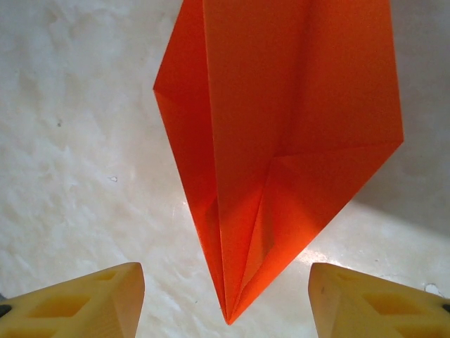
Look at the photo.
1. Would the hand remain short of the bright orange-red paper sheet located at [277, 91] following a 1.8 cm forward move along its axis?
Yes
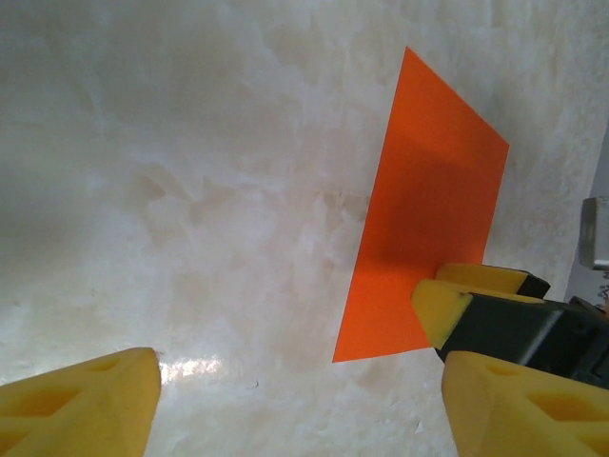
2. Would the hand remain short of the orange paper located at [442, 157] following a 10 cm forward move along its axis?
Yes
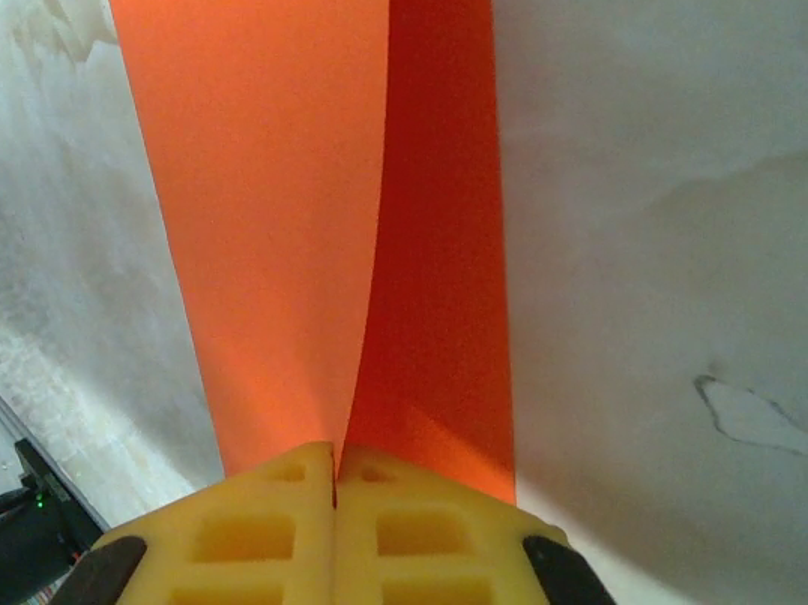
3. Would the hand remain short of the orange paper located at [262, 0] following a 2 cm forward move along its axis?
Yes
